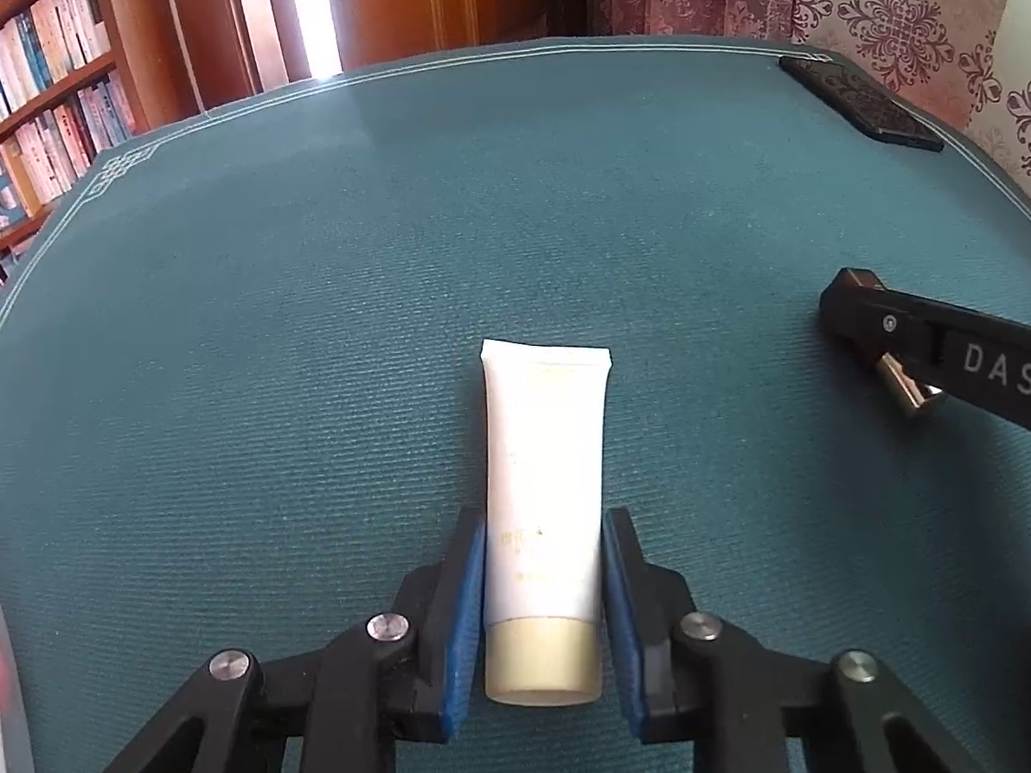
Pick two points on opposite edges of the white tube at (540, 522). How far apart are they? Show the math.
Actual size ≈ 2.5 cm
Edges: (487, 522), (599, 522)
Size in pixels = 599 - 487 = 112 px
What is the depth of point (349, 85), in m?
0.363
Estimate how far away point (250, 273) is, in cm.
21.1
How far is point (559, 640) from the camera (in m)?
0.098
